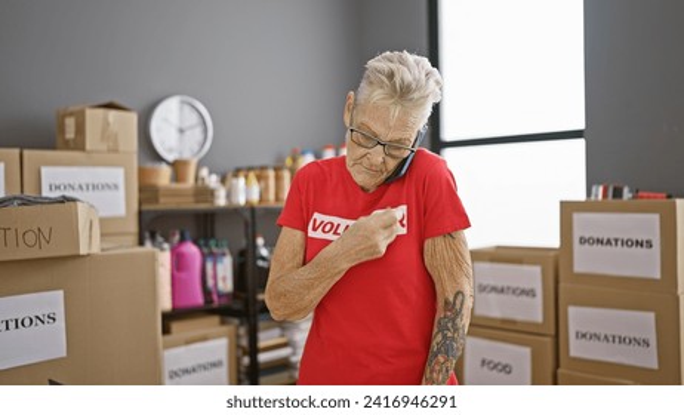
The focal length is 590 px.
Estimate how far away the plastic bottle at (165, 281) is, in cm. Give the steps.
Edge pixels: (164, 242), (166, 311)
Physical size ~ 34.0 cm
Size in pixels = sqrt((166 - 164)**2 + (311 - 242)**2) = 69 px
Depth = focal length * physical size / size in pixels = 590 * 34.0 / 69 = 290.7 cm
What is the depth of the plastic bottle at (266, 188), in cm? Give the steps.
Edge pixels: (267, 167), (268, 204)
Physical size ~ 21.3 cm
Size in pixels = sqrt((268 - 267)**2 + (204 - 167)**2) = 37 px
Depth = focal length * physical size / size in pixels = 590 * 21.3 / 37 = 339.6 cm
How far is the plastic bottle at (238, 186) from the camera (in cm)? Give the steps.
Edge pixels: (238, 172), (238, 205)
Physical size ~ 18.3 cm
Size in pixels = 205 - 172 = 33 px
Depth = focal length * physical size / size in pixels = 590 * 18.3 / 33 = 327.2 cm
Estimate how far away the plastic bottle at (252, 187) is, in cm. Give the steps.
Edge pixels: (252, 170), (253, 205)
Physical size ~ 19.6 cm
Size in pixels = sqrt((253 - 252)**2 + (205 - 170)**2) = 35 px
Depth = focal length * physical size / size in pixels = 590 * 19.6 / 35 = 330.4 cm
